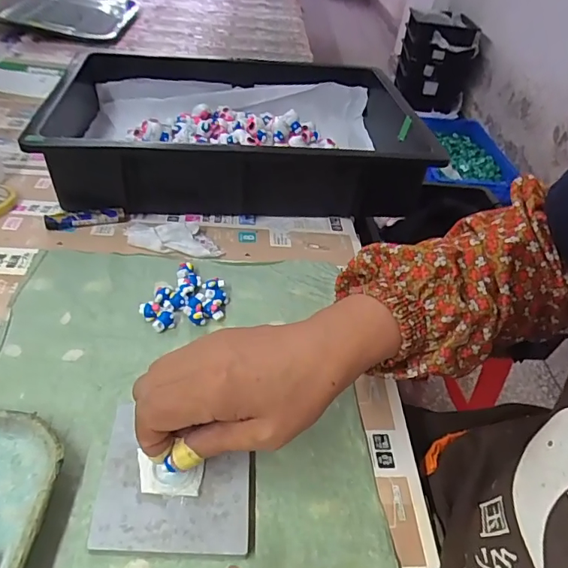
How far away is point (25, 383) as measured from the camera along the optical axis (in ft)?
1.185

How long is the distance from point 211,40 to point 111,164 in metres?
0.740

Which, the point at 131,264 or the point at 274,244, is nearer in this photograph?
the point at 131,264

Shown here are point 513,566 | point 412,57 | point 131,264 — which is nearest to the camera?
point 513,566

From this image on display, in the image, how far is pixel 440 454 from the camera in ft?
1.288

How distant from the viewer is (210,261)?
0.488m

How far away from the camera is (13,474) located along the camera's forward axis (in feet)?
1.024

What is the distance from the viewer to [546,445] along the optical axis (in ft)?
0.840

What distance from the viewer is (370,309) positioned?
1.036 feet

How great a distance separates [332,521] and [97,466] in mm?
164

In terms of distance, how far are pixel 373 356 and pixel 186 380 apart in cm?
11.8

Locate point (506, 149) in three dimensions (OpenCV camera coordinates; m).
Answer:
(1.052, -0.639, 2.255)

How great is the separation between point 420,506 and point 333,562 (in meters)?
0.074

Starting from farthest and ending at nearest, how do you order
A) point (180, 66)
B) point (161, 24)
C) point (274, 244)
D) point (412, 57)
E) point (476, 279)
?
point (412, 57) > point (161, 24) > point (180, 66) > point (274, 244) > point (476, 279)

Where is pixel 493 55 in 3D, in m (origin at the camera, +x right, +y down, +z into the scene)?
(1.062, -1.161, 2.416)

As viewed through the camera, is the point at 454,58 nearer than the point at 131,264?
No

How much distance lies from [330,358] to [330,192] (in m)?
0.289

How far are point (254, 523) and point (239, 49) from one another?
102.7 cm

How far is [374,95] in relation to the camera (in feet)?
2.450

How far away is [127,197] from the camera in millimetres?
520

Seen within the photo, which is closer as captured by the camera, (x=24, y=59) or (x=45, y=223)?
(x=45, y=223)

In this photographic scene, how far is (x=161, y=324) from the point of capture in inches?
16.25

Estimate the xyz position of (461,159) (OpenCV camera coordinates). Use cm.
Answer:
(87.4, -61.2, 234.2)
